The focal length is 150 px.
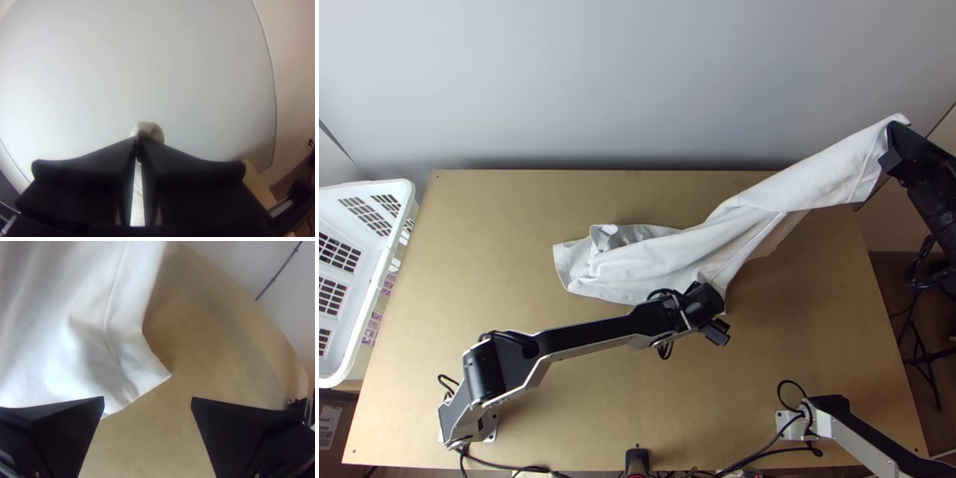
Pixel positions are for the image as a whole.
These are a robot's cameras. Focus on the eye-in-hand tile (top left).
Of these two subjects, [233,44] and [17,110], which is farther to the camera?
[17,110]

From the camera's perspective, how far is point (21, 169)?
79.3cm

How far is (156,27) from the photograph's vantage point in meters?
0.471

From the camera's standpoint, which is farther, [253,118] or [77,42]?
[253,118]

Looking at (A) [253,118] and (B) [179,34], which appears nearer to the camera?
(B) [179,34]

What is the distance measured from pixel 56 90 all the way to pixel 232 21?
2.663 ft

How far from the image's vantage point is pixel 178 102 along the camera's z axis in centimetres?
59.5

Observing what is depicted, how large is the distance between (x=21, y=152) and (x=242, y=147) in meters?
1.408

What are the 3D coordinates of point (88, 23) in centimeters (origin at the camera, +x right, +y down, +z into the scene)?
(-25.5, -35.5, 44.3)

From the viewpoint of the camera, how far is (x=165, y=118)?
0.619m

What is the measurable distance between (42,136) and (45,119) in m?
0.125

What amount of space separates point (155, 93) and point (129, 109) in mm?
123

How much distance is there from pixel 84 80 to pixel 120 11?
0.305 meters

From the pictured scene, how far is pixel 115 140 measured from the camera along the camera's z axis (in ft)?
2.151

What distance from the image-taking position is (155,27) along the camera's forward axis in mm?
471

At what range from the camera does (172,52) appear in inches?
20.19

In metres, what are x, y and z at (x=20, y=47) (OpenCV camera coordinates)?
(-0.667, -0.329, 0.439)

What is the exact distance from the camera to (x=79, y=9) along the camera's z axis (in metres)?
0.412

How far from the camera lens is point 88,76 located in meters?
0.531

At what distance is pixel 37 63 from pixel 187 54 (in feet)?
2.164

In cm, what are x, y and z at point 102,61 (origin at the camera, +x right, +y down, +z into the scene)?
(-20.5, -21.2, 51.1)
